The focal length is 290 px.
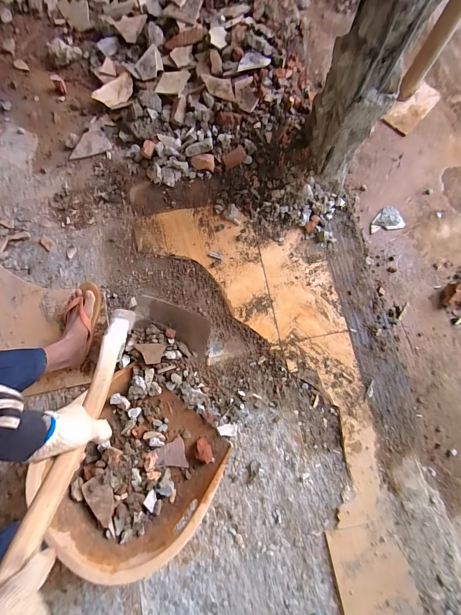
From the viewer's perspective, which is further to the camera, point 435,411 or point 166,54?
point 166,54

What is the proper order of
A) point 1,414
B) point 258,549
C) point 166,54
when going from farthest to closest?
point 166,54
point 258,549
point 1,414

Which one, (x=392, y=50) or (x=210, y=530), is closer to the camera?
(x=392, y=50)

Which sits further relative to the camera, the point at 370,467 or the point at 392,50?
the point at 370,467

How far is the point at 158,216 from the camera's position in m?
0.929

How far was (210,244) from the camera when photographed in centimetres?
91.3

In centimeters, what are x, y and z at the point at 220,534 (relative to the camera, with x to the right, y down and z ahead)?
(-2.6, 60.2, 76.6)

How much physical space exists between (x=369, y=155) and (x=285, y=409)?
90.1 centimetres

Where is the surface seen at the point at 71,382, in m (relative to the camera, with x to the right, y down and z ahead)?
(-0.463, 0.218, 0.842)

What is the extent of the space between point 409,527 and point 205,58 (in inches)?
58.18

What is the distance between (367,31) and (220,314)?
69.0 centimetres

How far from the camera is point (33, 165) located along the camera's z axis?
38.61 inches

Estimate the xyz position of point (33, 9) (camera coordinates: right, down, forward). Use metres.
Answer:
(-0.709, -1.073, 1.043)

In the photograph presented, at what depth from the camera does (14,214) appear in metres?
0.947

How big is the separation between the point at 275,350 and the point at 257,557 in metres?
0.532

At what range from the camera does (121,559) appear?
2.175 feet

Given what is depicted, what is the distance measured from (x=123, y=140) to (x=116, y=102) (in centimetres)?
14.2

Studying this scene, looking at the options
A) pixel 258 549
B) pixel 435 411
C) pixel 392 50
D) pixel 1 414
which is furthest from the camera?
pixel 435 411

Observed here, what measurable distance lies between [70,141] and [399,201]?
1135mm

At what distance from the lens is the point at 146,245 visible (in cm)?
91.9

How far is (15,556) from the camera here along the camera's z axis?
0.311m

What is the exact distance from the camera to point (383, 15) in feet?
1.616

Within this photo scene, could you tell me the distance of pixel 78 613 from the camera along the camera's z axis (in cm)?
73.4
